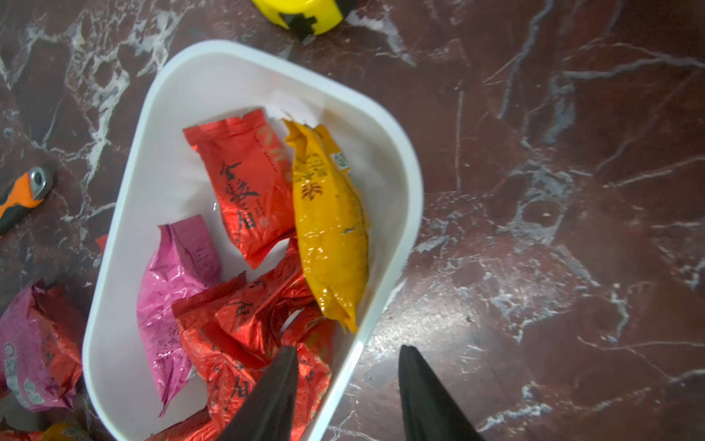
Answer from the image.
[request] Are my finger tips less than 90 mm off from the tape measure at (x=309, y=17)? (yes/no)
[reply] No.
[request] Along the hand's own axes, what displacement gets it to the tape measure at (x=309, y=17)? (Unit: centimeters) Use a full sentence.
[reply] Measured from the fingertips in the gripper frame, the tape measure at (x=309, y=17) lies 2.5 cm left, 12.3 cm up and 12.8 cm forward.
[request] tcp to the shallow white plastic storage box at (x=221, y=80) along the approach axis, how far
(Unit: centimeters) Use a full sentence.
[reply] The approach depth from the fingertips to the shallow white plastic storage box at (x=221, y=80) is about 9.9 cm.
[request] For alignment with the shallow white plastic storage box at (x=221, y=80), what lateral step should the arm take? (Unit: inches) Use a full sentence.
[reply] To be in line with the shallow white plastic storage box at (x=221, y=80), the fingertips should slide 2.9 in left.
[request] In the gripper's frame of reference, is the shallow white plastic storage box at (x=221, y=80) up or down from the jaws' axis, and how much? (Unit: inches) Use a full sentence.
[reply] The gripper's vertical error to the shallow white plastic storage box at (x=221, y=80), expressed in its own frame, is 3.5 in up.
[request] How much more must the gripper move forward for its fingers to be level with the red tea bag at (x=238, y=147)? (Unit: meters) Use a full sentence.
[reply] Counting only the direction the gripper points, the red tea bag at (x=238, y=147) is ahead of the jaw tips by 0.108 m.
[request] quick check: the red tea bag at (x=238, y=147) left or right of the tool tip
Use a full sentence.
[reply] Compared with the jaws, the red tea bag at (x=238, y=147) is off to the left.
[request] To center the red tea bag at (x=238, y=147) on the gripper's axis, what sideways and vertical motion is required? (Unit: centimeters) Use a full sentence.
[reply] Aligning the claw with the red tea bag at (x=238, y=147) in the gripper's frame takes 7.5 cm left and 5.2 cm up.
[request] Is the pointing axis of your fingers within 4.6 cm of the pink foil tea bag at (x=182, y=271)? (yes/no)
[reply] No.
